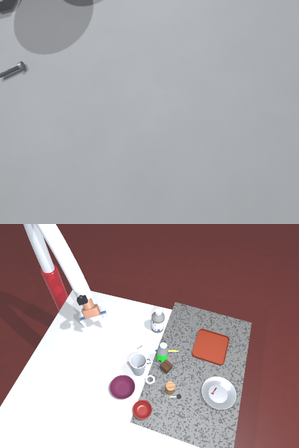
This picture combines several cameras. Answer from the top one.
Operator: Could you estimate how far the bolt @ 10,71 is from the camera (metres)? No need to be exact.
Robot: The bolt @ 10,71 sits about 0.30 m away.
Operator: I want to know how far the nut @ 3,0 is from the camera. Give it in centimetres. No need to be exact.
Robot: I'd estimate 31 cm.
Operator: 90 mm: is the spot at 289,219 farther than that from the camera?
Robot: yep
